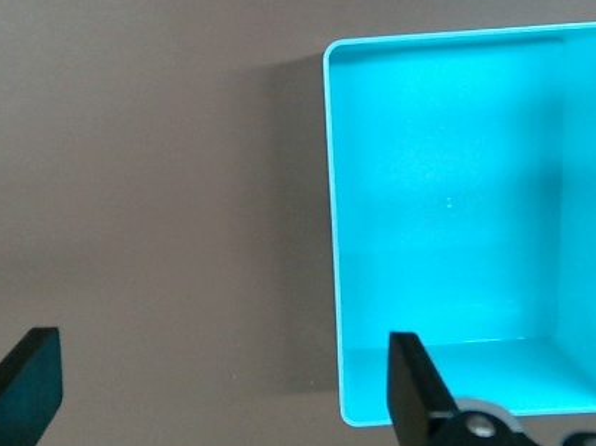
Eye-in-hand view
Prompt: Tool tip moves 27 cm along its heading. Still short of the teal bin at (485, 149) afterwards?
A. No
B. Yes
Response: B. Yes

Prompt: Quick one: lateral offset from the jaws to the teal bin?
A. 21.9 cm left
B. 21.9 cm right
Response: B. 21.9 cm right

Prompt: From the camera's perspective on the wrist, up or down to point at the teal bin?
A. up
B. down
Response: A. up

